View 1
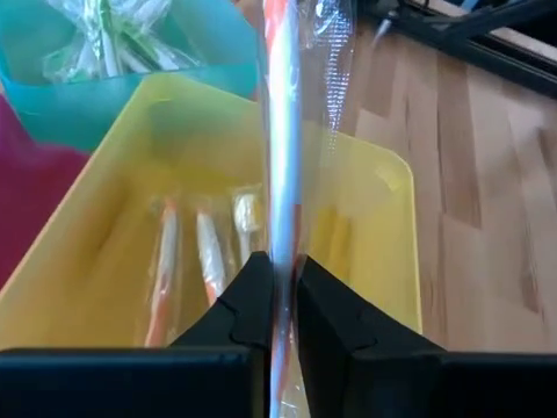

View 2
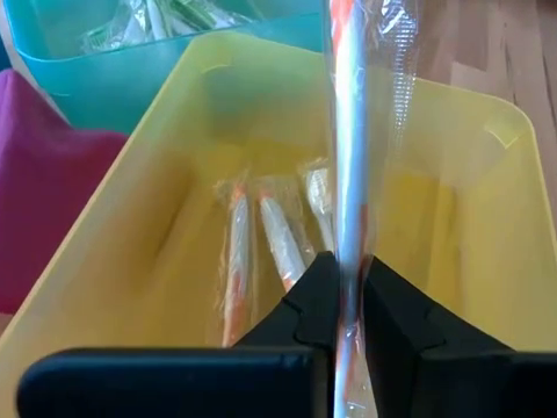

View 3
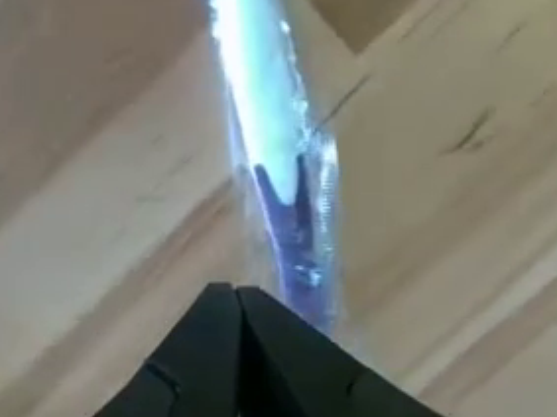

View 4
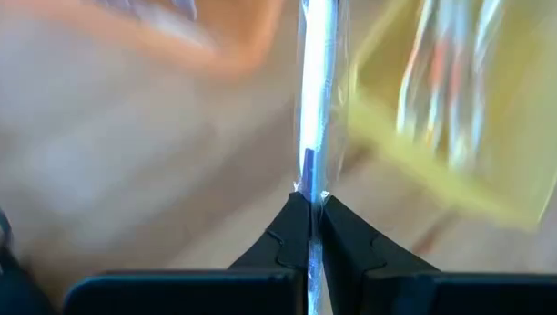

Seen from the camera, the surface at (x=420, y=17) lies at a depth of 10.5 in.
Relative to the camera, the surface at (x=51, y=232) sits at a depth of 7.5 in.
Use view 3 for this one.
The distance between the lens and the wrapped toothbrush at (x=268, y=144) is 6.5 in.
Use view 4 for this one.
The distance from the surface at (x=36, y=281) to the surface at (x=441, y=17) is 15.1 in.
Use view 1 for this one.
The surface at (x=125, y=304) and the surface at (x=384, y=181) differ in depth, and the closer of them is the surface at (x=125, y=304).
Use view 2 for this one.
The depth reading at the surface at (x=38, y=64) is 7.4 in.
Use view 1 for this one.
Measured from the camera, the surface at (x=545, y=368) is 1.4 in away.
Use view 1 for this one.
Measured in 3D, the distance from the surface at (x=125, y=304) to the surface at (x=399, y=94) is 14.8 in.
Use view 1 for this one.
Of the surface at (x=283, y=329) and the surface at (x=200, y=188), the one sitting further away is the surface at (x=200, y=188).
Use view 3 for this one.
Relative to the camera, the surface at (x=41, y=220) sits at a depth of 6.1 in.
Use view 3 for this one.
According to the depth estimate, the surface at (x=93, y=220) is 6.2 in from the camera.
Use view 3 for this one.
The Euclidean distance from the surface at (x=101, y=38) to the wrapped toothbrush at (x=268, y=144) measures 1.9 in.
